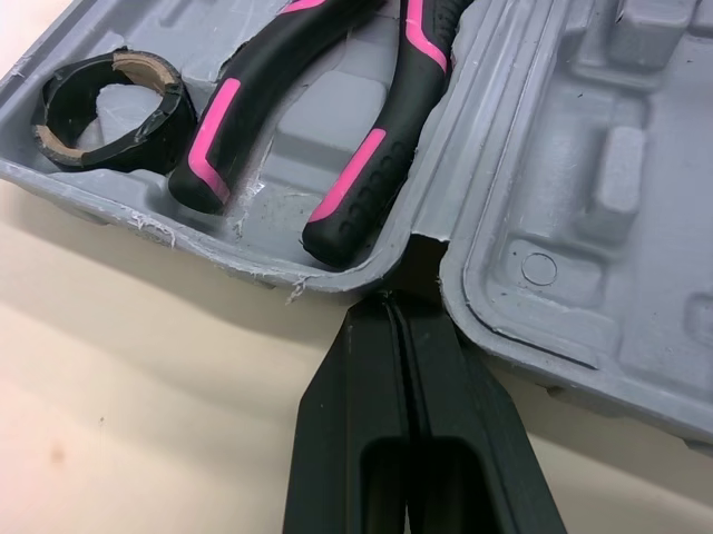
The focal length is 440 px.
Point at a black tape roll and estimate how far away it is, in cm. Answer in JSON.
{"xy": [154, 147], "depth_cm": 10.6}
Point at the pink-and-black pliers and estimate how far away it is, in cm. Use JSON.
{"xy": [308, 27], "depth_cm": 11.4}
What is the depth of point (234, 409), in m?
0.097
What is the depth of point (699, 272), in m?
0.086
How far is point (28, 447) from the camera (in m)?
0.098
